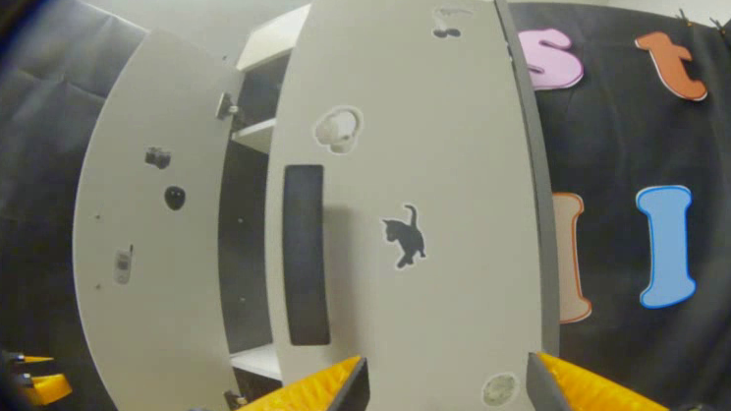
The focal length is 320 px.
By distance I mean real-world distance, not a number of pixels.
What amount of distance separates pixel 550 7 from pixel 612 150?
21.21 inches

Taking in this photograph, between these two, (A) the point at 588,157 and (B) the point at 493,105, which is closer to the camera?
(B) the point at 493,105

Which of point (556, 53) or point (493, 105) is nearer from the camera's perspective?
point (493, 105)

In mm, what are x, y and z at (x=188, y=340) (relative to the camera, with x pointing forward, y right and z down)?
(383, -286, 214)

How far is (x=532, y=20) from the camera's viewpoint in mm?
638

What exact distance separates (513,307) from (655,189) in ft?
1.786

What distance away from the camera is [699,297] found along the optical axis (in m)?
0.369

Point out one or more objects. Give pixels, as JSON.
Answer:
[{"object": "dark vertical handle", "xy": [305, 255]}, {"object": "black cat sticker", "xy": [405, 236]}]

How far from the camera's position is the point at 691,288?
38.5 centimetres

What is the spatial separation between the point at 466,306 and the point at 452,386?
0.319ft

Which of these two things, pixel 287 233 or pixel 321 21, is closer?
pixel 287 233

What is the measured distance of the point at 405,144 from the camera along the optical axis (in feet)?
0.962

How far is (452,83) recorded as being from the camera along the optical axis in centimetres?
30.7

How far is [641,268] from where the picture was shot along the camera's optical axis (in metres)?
0.457

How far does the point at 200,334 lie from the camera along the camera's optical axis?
0.410 metres

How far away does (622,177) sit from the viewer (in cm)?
50.2

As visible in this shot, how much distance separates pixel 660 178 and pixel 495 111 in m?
0.522

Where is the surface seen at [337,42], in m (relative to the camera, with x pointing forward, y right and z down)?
(0.309, -0.043, -0.204)
